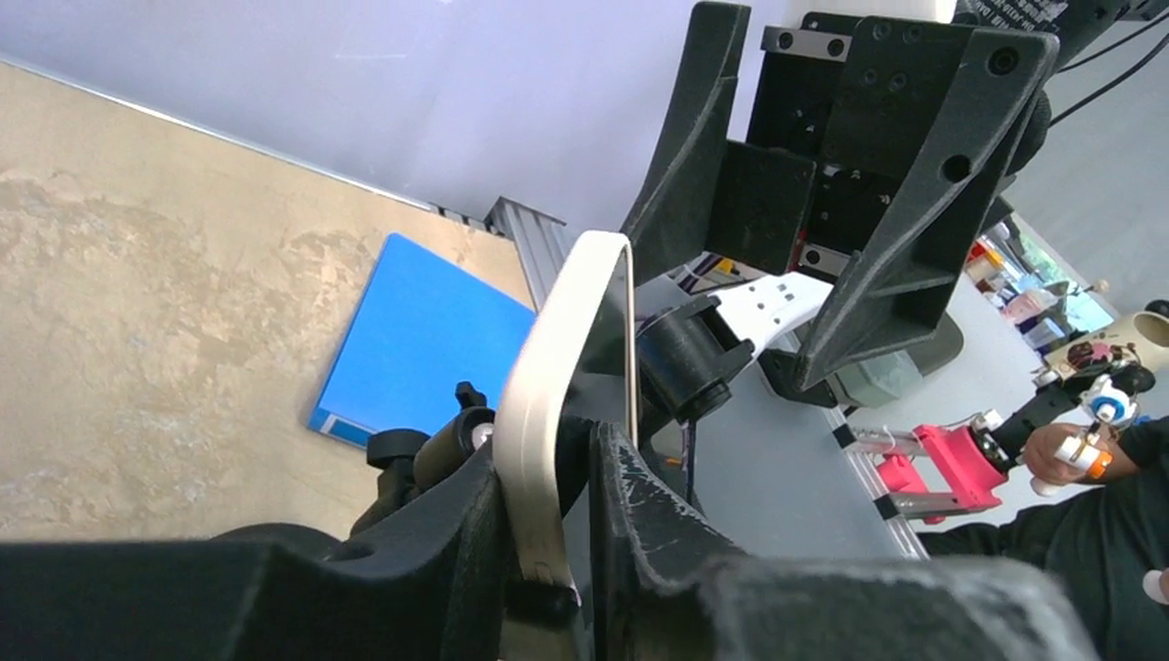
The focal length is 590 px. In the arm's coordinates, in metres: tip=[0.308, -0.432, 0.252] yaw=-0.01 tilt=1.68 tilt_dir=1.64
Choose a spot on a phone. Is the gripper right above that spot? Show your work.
Phone: pixel (574, 371)
Spot straight below the gripper: (562, 436)
Error right in the image ≈ -0.016 m (measured parallel to the ground, though from here the point appears right of the landing spot)
Error up in the image ≈ -0.012 m (measured parallel to the ground, though from here the point appears above the landing spot)
Image right, in the arm's axes = (cos(yaw), sin(yaw)) = (cos(-0.01), sin(-0.01)) = (1.000, -0.010)
Image up, in the arm's axes = (-sin(yaw), cos(yaw)) = (0.010, 1.000)
Move = error right × image right + error up × image up = -0.016 × (1.000, -0.010) + (-0.012) × (0.010, 1.000) = (-0.016, -0.012) m
Goal = tip + move = (0.308, -0.432) + (-0.016, -0.012) = (0.292, -0.444) m
Distance to move = √((-0.016)² + (-0.012)²) = 0.02000 m
Lined up (within 0.02 m)? 0.02000 ≥ 0.02, so no
